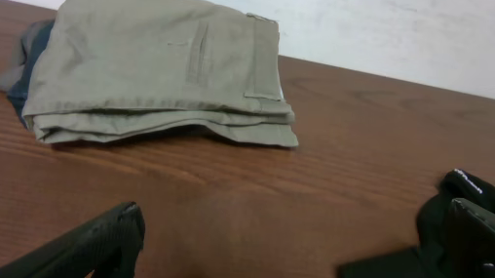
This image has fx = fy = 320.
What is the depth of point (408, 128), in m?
0.496
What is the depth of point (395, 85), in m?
0.623
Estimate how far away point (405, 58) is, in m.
0.628
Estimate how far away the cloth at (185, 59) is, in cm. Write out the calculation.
True size ≈ 26.4 cm
Opposite edges: (39, 58), (275, 61)
Size in the image = √((275 - 39)² + (61 - 58)²) = 236 px
Depth = focal length × true size / size in the image = 320 × 26.4 / 236 = 35.8 cm
